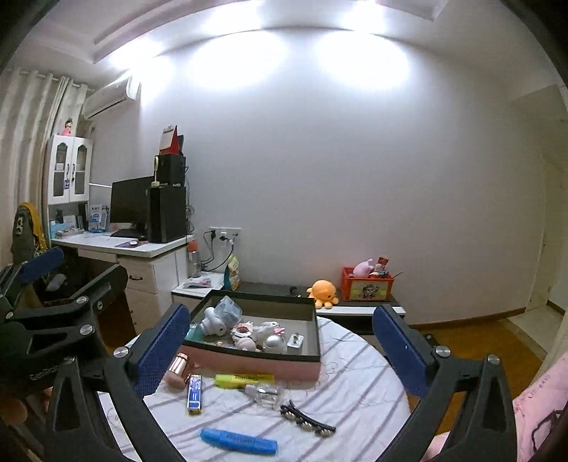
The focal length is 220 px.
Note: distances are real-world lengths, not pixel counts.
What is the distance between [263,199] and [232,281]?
0.584 m

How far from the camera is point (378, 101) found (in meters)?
1.218

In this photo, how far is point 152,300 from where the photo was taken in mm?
1112

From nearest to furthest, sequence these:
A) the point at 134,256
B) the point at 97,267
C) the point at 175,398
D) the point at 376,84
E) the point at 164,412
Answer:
the point at 164,412
the point at 175,398
the point at 134,256
the point at 376,84
the point at 97,267

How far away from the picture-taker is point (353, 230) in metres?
1.426

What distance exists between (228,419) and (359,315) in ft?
3.468

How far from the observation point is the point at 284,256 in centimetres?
151.3

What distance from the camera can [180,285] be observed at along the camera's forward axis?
1.324 meters

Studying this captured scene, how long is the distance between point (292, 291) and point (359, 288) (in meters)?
0.430

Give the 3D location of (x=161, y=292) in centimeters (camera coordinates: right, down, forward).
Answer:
(-69.9, 28.8, 114.5)

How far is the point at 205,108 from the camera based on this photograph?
4.497 feet

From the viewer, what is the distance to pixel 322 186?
1394 mm

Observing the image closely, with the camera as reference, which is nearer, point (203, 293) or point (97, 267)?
point (203, 293)

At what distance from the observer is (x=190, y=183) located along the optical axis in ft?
4.900

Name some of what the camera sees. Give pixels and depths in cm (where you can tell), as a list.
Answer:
- round striped table (355,397): 27.5 cm
- black hair clip (307,419): 23.4 cm
- rose-gold cylinder (177,368): 29.2 cm
- orange plush (323,291): 122.7 cm
- clear glass bottle (264,393)
- blue highlighter (237,440)

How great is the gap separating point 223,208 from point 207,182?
0.227 metres

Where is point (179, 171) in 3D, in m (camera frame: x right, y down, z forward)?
(-0.677, -0.489, 1.321)

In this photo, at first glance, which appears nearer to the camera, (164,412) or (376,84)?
(164,412)
